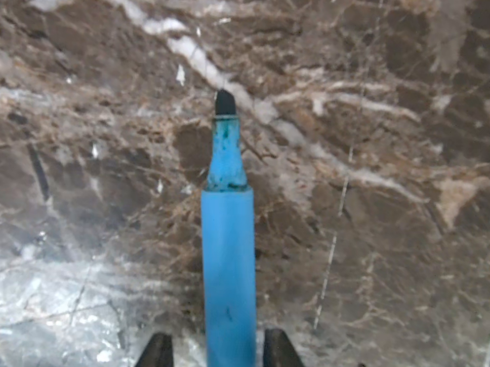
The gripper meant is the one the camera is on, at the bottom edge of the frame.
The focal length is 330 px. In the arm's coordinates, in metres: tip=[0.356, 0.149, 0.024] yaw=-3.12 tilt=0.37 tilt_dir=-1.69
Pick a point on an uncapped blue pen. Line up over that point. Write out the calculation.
Uncapped blue pen: at (226, 251)
Going straight down, the gripper lands at: (219, 351)
Gap right in the image ≈ 0.002 m
Gap up in the image ≈ 0.028 m
Image right, in the arm's axes = (cos(yaw), sin(yaw)) = (cos(-3.12), sin(-3.12)) = (-1.000, -0.022)
Image up, in the arm's axes = (-sin(yaw), cos(yaw)) = (0.022, -1.000)
Move = gap right * image right + gap up * image up = 0.002 * (-1.000, -0.022) + 0.028 * (0.022, -1.000) = (-0.001, -0.028) m
New position = tip + move = (0.356, 0.149) + (-0.001, -0.028) = (0.355, 0.121) m
Distance to move = sqrt((-0.001)^2 + (-0.028)^2) = 0.028 m
Lined up to begin with (within 0.02 m)? 0.028 >= 0.02, so no
